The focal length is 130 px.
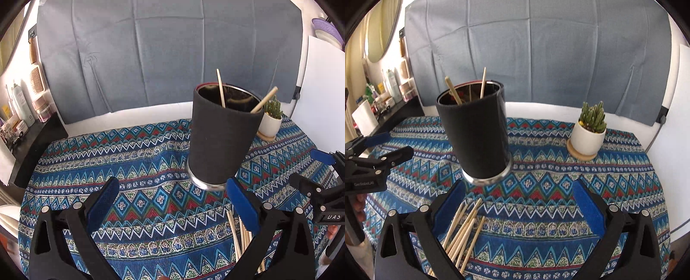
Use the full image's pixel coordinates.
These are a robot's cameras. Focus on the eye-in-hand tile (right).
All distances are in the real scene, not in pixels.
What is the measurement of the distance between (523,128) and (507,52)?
10.00 inches

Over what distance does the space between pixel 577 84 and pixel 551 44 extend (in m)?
0.157

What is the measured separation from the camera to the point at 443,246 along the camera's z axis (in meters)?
0.142

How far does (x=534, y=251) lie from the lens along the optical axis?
0.149 meters

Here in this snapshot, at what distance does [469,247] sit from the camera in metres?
0.151

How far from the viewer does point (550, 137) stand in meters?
0.337

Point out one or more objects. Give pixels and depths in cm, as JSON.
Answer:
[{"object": "patterned worktop", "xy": [560, 215], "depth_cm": 19.1}]

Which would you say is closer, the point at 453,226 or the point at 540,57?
the point at 453,226

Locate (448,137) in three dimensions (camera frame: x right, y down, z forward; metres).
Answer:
(-0.107, -0.009, 0.190)

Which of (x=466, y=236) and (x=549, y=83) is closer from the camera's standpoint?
(x=466, y=236)

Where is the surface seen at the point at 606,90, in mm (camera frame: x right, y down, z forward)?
(313, -185, 360)

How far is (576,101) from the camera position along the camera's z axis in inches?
16.65

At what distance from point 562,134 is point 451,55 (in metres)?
0.487

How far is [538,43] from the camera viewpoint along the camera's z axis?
0.316 meters

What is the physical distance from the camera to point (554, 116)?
481mm

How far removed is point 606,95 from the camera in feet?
1.221

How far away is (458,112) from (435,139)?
274 mm
